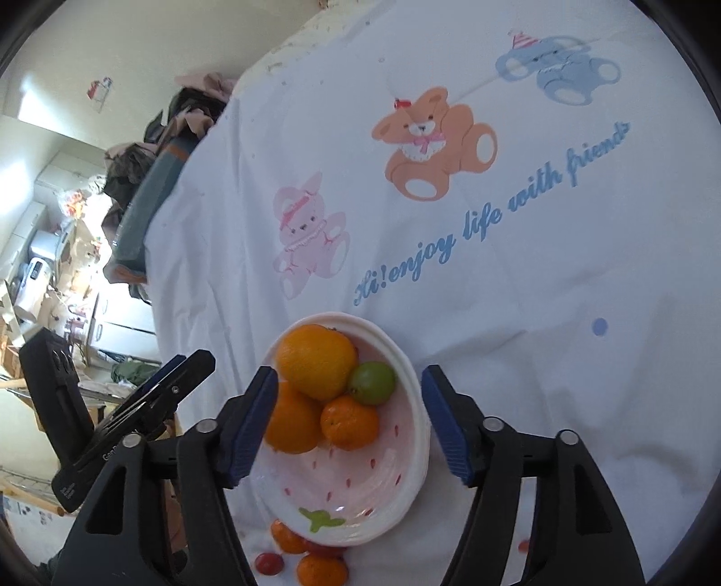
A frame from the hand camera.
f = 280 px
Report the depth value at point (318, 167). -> ~30.6 cm
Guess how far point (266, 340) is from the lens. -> ~29.3 cm
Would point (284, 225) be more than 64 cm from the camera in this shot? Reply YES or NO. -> NO
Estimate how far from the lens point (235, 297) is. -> ~34.8 cm
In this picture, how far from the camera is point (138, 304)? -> ~202.5 cm
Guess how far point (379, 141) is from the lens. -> ~24.7 cm
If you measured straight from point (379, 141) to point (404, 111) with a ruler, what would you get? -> ~4.5 cm
